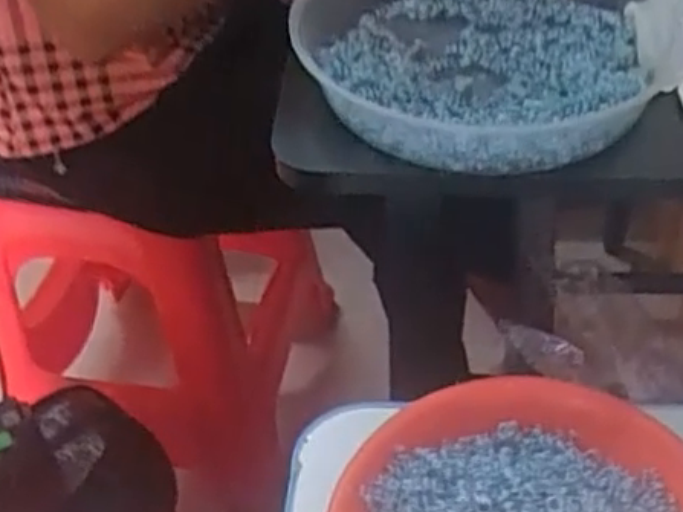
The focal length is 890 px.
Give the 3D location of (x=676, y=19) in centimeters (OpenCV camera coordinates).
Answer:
(21.8, -15.3, 57.2)

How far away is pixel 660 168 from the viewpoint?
0.491m

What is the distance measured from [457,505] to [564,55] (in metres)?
0.305

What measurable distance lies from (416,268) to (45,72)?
39.9 cm

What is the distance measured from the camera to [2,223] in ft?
3.200

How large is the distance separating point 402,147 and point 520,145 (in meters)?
0.066

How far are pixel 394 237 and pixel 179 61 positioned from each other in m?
0.256

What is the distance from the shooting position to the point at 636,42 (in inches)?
22.54

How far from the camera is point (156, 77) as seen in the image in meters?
0.792

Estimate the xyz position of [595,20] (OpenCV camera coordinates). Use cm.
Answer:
(17.0, -15.6, 59.2)

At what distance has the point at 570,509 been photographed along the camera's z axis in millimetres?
405

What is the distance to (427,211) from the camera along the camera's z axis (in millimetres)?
830

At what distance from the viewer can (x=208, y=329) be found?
3.738ft

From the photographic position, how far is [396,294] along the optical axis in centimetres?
100.3

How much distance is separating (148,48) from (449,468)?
1.616 ft

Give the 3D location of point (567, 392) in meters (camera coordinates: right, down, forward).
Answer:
(0.124, 0.074, 0.471)

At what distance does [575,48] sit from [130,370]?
693 mm

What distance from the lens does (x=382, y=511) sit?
42.9 cm
